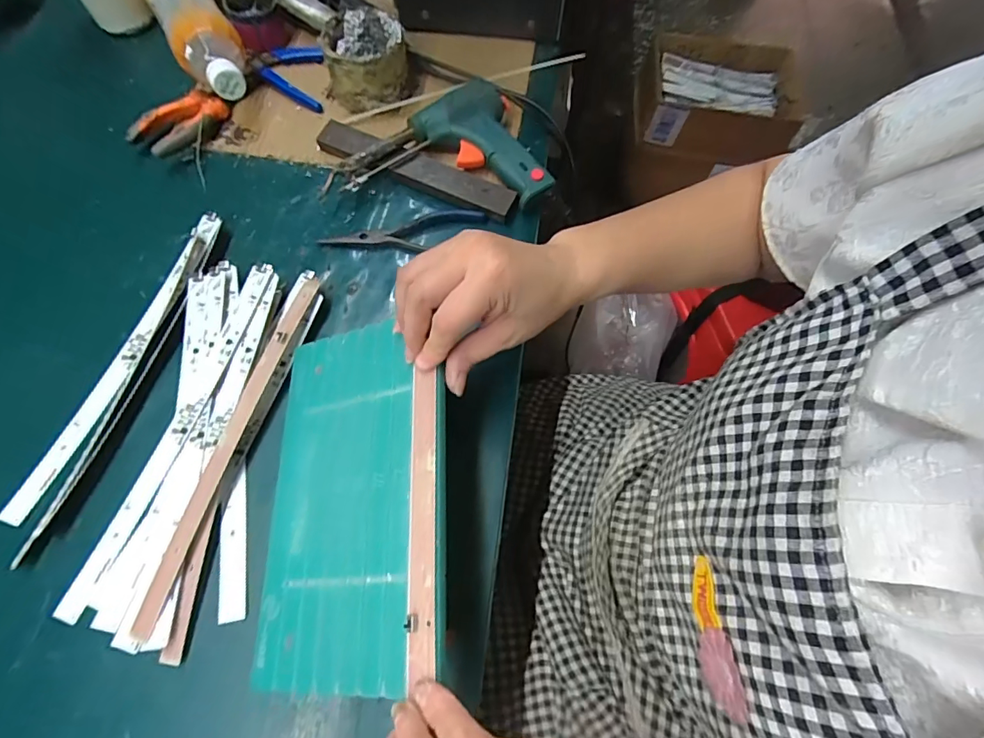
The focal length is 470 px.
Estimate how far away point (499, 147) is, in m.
0.443
